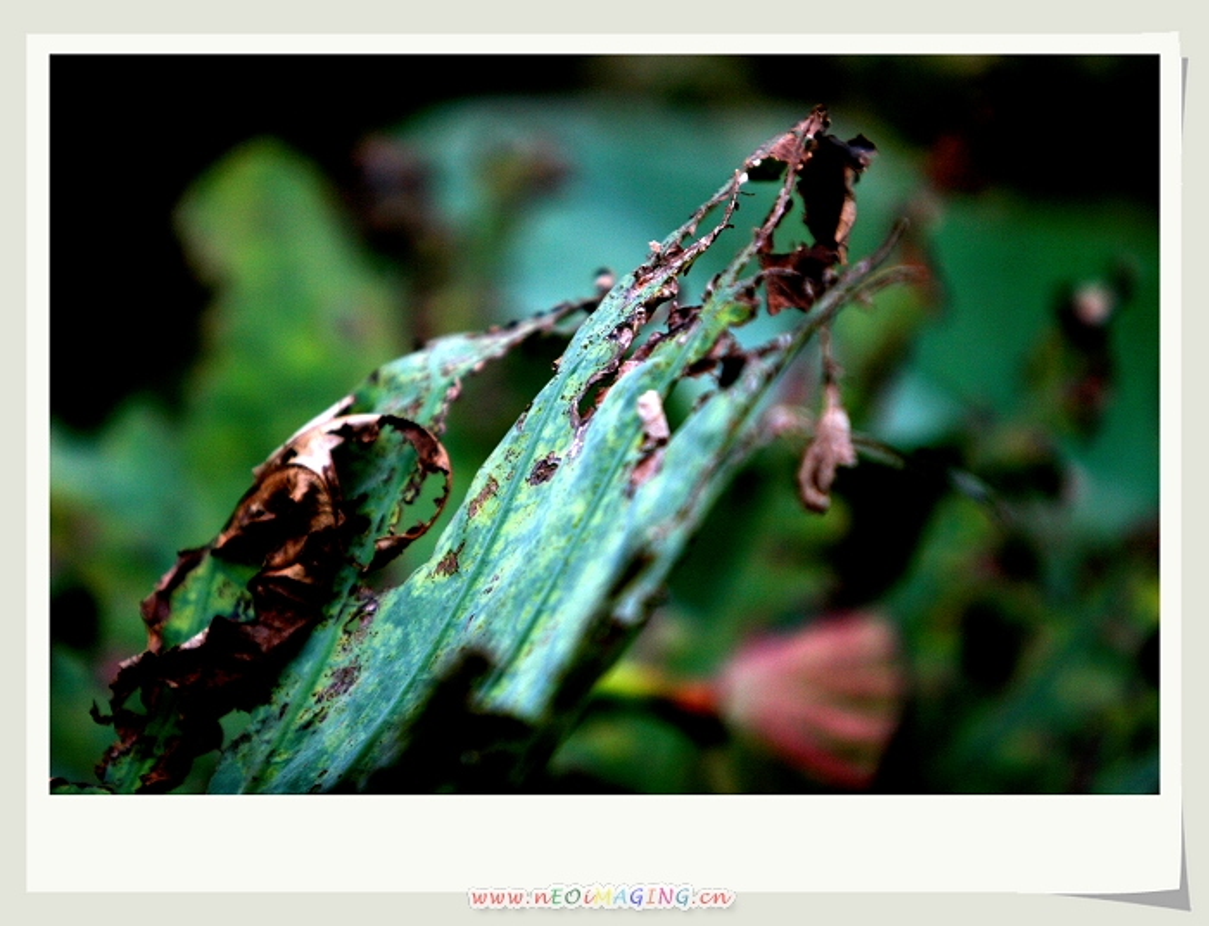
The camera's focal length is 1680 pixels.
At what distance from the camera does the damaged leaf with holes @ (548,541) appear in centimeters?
42
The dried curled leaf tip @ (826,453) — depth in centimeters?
45
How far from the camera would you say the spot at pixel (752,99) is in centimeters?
66
